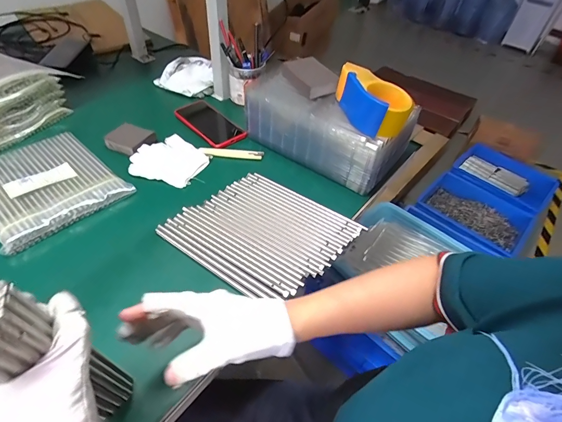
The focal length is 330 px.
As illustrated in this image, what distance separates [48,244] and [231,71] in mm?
470

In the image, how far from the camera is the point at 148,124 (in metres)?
0.947

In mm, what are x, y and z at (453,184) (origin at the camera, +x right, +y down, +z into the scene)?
(763, -118, 1459)

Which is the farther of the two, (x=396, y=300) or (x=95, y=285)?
(x=95, y=285)

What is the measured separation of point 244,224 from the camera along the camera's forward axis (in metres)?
0.511

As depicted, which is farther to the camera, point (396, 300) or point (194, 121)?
point (194, 121)

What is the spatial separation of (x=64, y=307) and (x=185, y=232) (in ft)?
0.871

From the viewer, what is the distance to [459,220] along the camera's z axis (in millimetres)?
1340

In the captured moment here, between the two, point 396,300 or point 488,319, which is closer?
point 488,319

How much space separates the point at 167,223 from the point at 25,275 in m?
0.188

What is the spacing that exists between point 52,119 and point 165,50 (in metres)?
0.390

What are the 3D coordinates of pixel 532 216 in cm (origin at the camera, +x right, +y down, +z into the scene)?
(97.3, 2.1, 127.9)

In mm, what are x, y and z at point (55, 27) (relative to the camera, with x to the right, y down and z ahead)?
(-623, -506, 912)

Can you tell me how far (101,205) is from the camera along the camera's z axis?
0.517 m

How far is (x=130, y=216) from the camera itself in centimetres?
51.4

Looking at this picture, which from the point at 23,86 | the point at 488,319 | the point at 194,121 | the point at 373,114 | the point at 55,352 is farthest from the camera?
the point at 194,121

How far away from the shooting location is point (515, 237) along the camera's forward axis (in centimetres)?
129.2

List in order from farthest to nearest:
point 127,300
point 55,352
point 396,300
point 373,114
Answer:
1. point 373,114
2. point 127,300
3. point 396,300
4. point 55,352

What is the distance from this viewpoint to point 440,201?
145.1 cm

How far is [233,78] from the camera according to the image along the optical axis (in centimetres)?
70.4

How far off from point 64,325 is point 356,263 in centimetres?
71.2

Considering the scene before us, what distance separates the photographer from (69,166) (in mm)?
560

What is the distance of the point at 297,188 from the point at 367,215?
374mm
